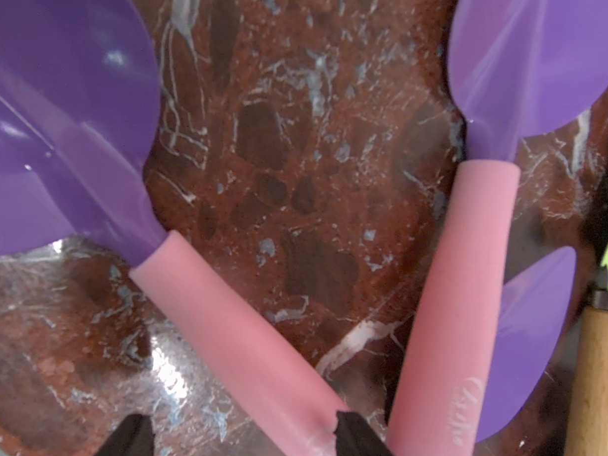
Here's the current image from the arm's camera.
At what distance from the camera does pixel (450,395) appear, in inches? approximately 4.4 in
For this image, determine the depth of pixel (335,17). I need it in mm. approximately 98 mm
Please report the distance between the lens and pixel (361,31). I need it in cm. approximately 10.3 cm
